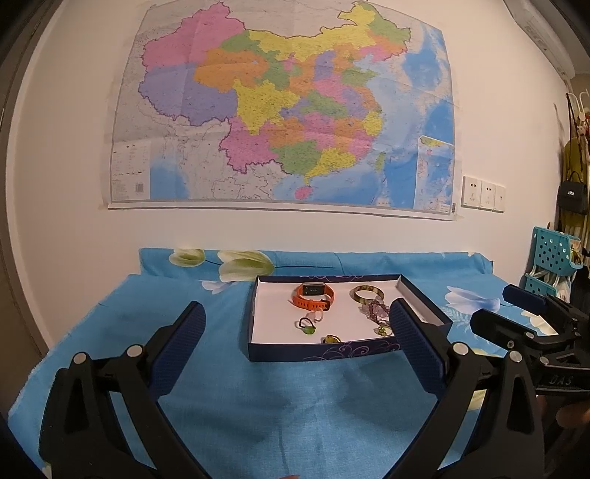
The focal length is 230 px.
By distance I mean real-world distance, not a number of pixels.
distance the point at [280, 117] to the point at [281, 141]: 5.4 centimetres.
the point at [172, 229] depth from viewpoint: 47.4 centimetres.
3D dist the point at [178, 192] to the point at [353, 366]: 47.2 centimetres.
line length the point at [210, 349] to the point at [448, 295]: 46.4 centimetres.
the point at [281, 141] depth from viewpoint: 44.4 centimetres.
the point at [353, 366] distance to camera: 24.4 centimetres.
